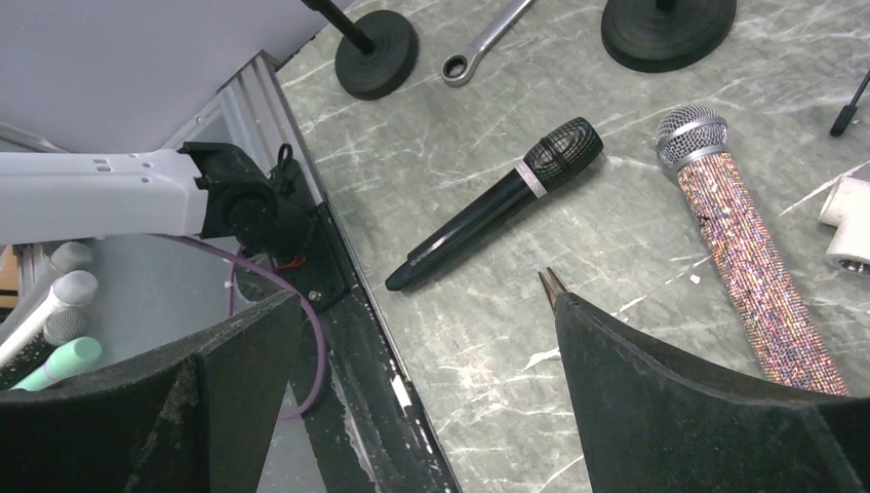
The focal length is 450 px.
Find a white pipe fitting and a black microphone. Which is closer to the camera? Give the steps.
White pipe fitting: pixel (843, 215), depth ≈ 29.5 cm
Black microphone: pixel (563, 153), depth ≈ 37.4 cm
Compare the depths: 29.5 < 37.4
Answer: white pipe fitting
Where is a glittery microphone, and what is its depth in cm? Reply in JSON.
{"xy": [787, 343], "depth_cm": 28.4}
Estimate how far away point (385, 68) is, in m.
0.51
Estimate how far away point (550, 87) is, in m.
0.44
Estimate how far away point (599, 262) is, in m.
0.38
